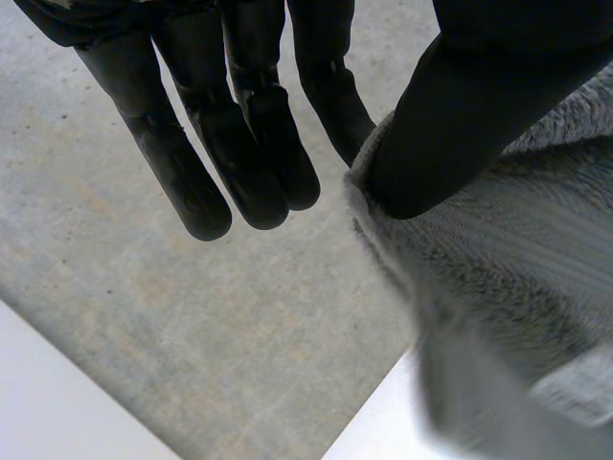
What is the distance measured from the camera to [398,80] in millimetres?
743

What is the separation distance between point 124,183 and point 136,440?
43.0cm

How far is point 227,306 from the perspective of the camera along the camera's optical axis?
66.7 cm

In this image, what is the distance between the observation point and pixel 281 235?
0.69 m

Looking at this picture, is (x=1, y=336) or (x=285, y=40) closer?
(x=1, y=336)

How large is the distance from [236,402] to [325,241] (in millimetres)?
324

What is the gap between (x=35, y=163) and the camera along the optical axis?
2.162 feet

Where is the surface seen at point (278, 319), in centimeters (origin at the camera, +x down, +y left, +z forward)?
(15.5, 5.2, 67.4)

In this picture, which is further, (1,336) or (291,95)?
(291,95)

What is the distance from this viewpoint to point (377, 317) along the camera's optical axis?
0.69 meters

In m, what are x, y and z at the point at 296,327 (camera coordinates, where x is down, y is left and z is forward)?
(0.169, 0.020, 0.676)

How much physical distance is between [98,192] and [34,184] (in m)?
0.11

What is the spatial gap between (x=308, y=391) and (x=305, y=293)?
0.17 metres

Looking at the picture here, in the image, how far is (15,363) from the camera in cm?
55.8

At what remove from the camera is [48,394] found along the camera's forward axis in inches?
21.77

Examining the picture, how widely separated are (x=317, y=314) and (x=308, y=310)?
1.7 cm

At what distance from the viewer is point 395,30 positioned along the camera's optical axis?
2.469 ft

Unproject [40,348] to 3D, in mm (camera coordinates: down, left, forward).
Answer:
(188, 434, 607)

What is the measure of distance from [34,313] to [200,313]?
278 millimetres

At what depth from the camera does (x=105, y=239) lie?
65.8 cm
